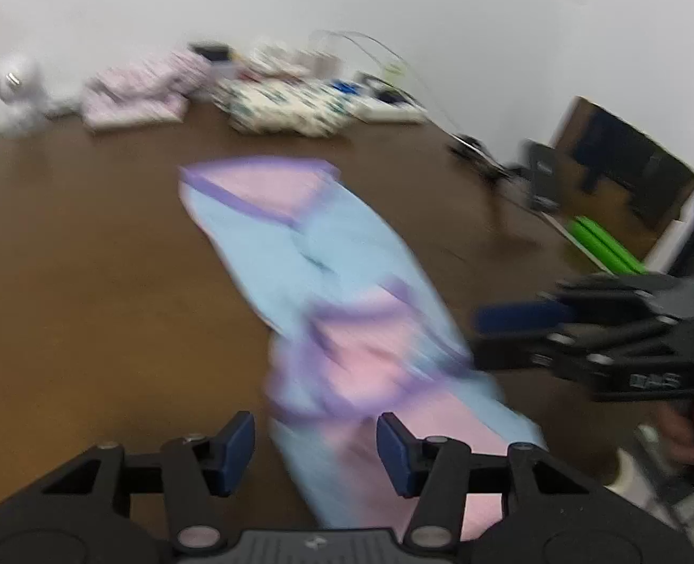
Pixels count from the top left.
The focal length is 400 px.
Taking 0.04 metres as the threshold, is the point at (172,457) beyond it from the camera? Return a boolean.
True
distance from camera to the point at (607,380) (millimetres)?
Approximately 136 millimetres.
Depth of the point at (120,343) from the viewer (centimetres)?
Approximately 20.0 centimetres.
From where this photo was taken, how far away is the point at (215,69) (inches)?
Approximately 22.4 inches.
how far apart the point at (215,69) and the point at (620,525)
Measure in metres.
Approximately 0.710 metres.
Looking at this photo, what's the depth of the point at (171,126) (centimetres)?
Approximately 47.0 centimetres.
